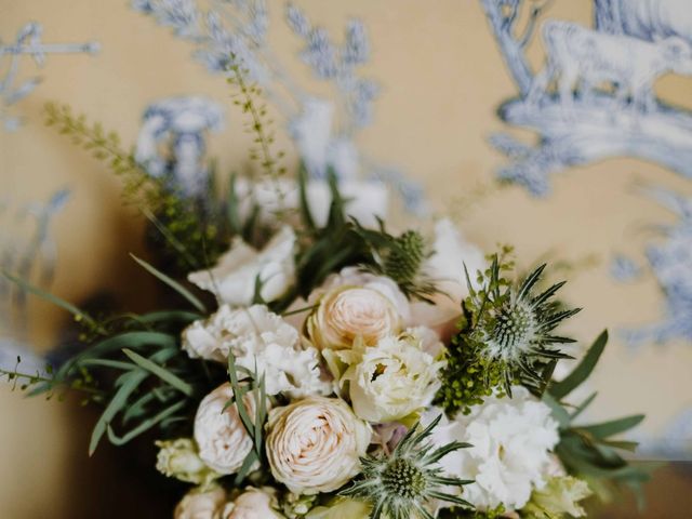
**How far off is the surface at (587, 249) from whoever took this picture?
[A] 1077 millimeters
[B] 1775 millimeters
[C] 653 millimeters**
C

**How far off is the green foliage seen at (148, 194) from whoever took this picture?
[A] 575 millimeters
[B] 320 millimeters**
A

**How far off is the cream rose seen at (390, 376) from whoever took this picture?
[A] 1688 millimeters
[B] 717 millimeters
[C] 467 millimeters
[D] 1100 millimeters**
C

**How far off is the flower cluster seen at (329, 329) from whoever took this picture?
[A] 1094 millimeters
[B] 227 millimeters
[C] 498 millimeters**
C

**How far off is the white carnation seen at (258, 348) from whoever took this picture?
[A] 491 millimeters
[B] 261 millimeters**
A

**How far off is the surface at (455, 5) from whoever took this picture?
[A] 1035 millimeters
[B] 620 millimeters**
B

